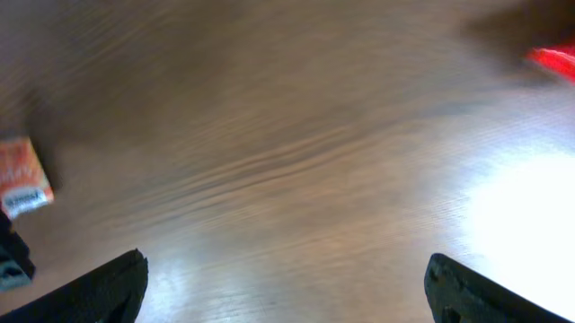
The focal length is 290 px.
how far is the orange pack at 27,194 off the gripper centerline, left or right? In centimeters, please. A rough figure will do. 29cm left
how far is the orange pack at 27,194 in front of gripper along the direction its pointing
In centimeters, please. A rough figure will do. 21cm
